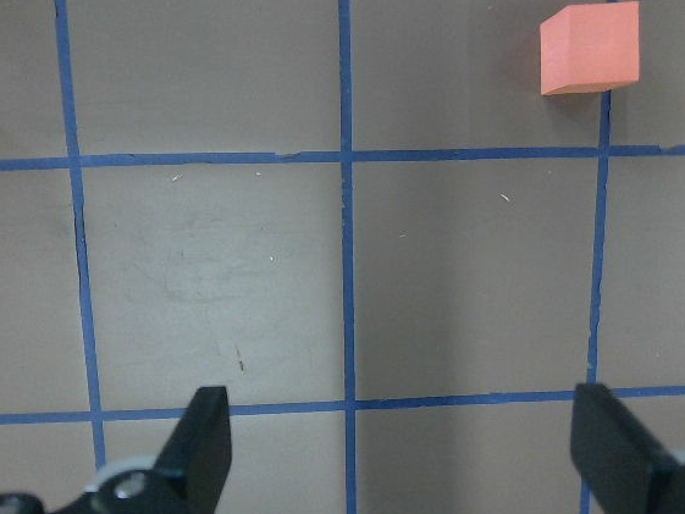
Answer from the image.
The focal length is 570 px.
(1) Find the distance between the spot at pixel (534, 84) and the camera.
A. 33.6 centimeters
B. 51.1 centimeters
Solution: B
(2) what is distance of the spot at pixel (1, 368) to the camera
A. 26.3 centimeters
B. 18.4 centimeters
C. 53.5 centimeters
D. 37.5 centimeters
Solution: C
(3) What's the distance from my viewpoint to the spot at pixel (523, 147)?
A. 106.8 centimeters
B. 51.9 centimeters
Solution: B
